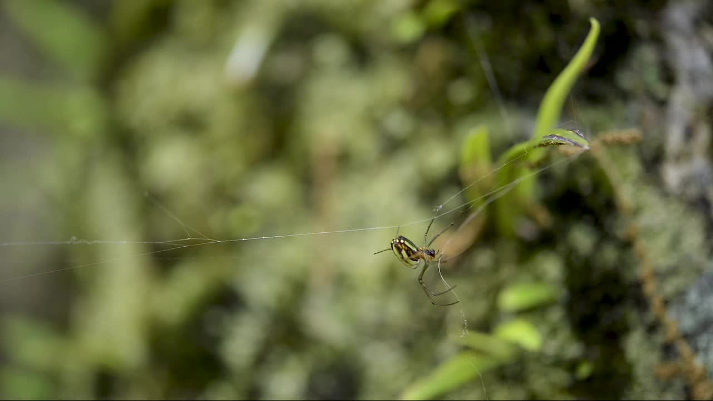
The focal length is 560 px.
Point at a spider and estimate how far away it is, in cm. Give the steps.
Pixel: (415, 258)
Edges: (397, 228), (447, 305)
Apparent span = √((447 − 397)² + (305 − 228)²) = 92 px
Real span ≈ 1.1 cm
Distance = focal length × real span / apparent span = 560 × 1.1 / 92 = 6.7 cm
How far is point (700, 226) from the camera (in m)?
0.068
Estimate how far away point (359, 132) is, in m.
0.099
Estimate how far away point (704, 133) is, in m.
0.070
